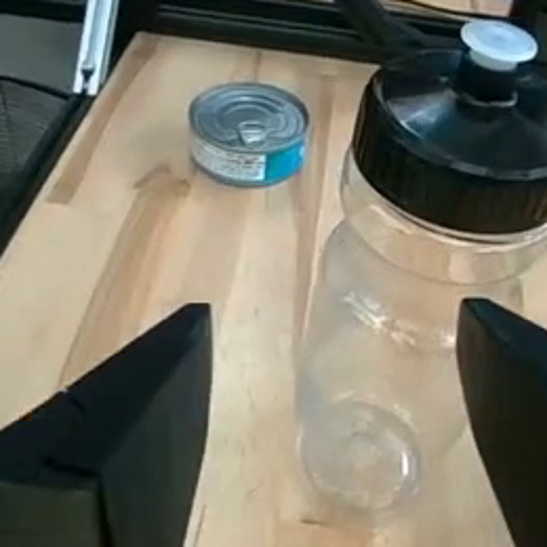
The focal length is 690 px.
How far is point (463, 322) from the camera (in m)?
0.105
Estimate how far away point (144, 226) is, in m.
0.442
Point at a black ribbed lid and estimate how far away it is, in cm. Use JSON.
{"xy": [468, 129], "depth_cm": 18.4}
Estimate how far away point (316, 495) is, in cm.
32.0
